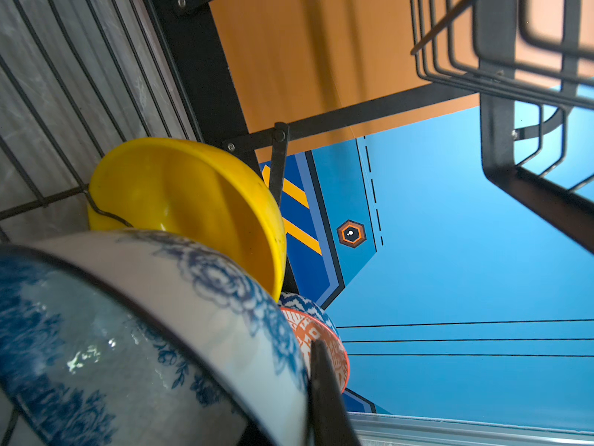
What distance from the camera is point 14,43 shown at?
0.131 meters

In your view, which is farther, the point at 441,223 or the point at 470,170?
the point at 441,223

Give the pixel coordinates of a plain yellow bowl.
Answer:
(189,201)

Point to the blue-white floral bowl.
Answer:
(132,328)

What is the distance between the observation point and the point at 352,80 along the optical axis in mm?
304

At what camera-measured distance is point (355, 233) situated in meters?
0.396

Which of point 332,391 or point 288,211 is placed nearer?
point 332,391

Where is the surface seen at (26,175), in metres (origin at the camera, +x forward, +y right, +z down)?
(0.127, -0.131, -0.022)

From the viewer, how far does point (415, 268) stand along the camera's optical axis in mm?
395

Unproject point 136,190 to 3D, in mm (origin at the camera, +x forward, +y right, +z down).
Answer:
(142, -88, -17)

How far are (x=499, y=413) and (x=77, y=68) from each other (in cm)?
75.5

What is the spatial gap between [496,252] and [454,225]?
0.073 meters

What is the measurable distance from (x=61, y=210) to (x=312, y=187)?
287 mm

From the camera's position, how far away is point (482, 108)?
15.3 cm

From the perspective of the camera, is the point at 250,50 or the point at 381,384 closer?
the point at 250,50

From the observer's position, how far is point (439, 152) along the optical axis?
0.315 m

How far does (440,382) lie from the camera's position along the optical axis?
0.482m

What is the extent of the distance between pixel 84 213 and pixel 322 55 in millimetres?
286

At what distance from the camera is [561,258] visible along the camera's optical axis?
0.331 meters
